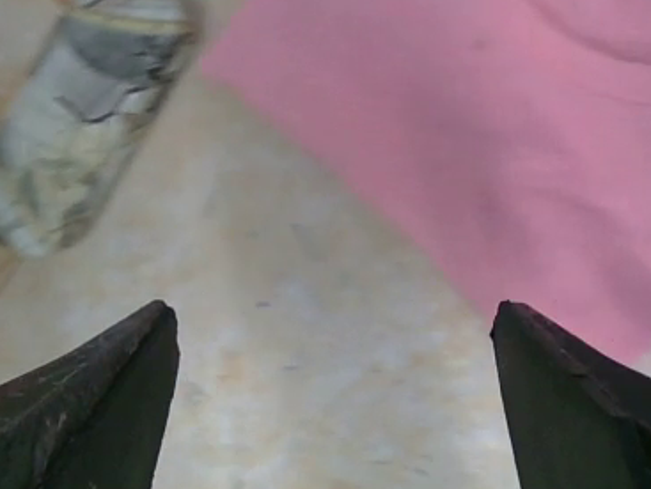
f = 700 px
The spot at pixel 616,110 is less than 0.1 m from camera, true?
No.
between the spot at pixel 236,13 and the spot at pixel 165,369 which is further from camera
spot at pixel 236,13
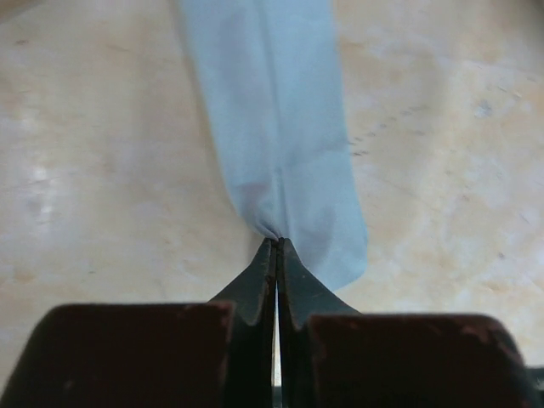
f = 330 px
The spot at pixel 416,149 is less than 0.3 m from camera, true?
Yes.
between the spot at pixel 412,30 and the spot at pixel 203,304 which is further from camera
spot at pixel 412,30
